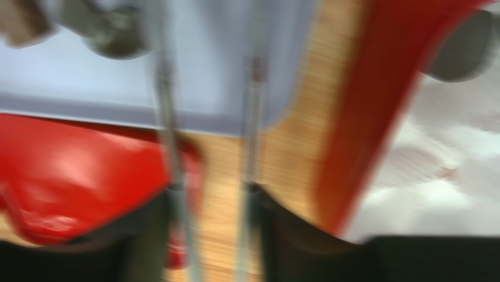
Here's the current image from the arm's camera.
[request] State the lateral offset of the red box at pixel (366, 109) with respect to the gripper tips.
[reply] Right by 7.5 cm.
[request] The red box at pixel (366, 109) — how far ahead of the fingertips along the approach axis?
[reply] 2.2 cm.
